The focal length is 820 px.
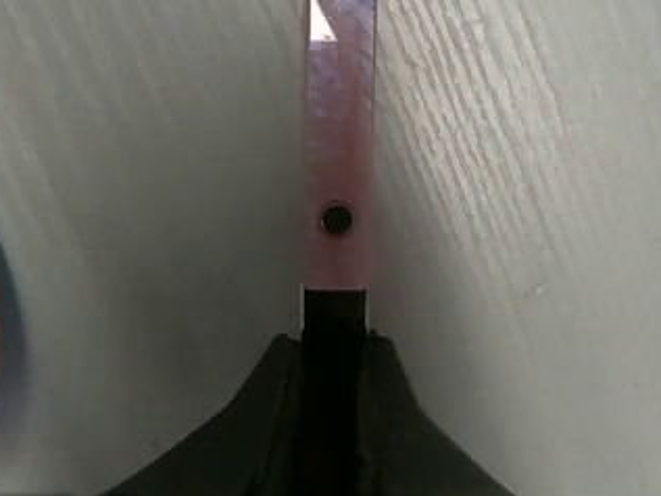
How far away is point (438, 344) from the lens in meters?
0.151

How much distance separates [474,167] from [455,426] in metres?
0.049

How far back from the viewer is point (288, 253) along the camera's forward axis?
0.147 meters

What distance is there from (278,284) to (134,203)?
29 mm

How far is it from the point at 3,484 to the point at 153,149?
7.0 cm

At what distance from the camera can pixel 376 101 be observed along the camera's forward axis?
141 mm

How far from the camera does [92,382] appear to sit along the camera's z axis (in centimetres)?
15.2

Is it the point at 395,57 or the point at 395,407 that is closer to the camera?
the point at 395,407

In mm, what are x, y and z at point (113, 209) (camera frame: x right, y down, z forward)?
(-38, -7, 145)

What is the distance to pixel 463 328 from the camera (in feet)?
0.494

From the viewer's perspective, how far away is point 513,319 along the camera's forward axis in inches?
5.92

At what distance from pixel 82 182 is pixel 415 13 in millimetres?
64

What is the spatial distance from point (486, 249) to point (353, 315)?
2.9 centimetres

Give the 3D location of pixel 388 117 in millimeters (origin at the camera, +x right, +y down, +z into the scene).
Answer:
(10, -23, 142)

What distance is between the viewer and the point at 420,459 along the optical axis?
8.9 cm

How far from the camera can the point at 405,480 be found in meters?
0.082

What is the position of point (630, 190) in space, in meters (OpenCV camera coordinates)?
(0.055, -0.010, 0.146)

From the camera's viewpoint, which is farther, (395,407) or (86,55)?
(86,55)

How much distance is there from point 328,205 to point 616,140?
0.053 metres

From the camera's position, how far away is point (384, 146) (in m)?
0.143
